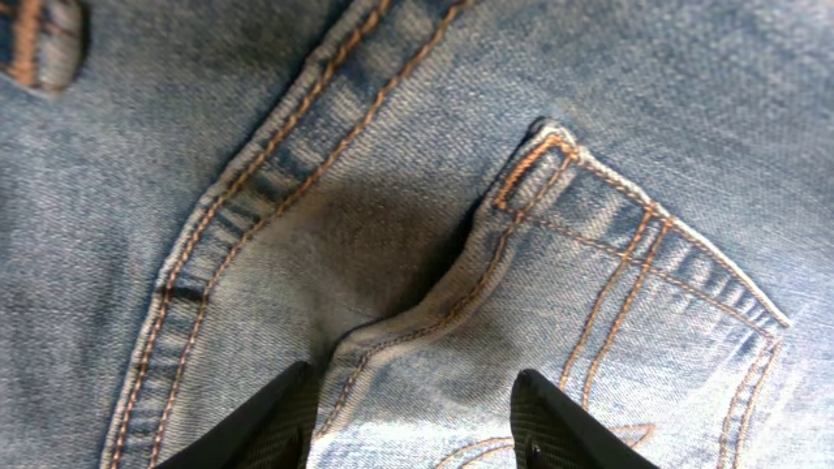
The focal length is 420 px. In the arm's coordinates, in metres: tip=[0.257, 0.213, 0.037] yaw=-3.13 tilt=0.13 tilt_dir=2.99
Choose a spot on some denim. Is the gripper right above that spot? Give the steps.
Denim: pixel (519, 193)
Spot straight below the gripper: (409, 349)
Gap right in the picture ≈ 0.025 m
Gap up in the picture ≈ 0.038 m
Picture right, in the arm's axes = (cos(yaw), sin(yaw)) = (cos(-3.13), sin(-3.13)) = (-1.000, -0.012)
Picture up, in the arm's axes = (-sin(yaw), cos(yaw)) = (0.012, -1.000)
Move = gap right × picture right + gap up × picture up = 0.025 × (-1.000, -0.012) + 0.038 × (0.012, -1.000) = (-0.025, -0.038) m
Goal = tip + move = (0.257, 0.213) + (-0.025, -0.038) = (0.232, 0.175) m
Length of the move = √((-0.025)² + (-0.038)²) = 0.045 m
Lined up (within 0.02 m)? 0.045 ≥ 0.02, so no
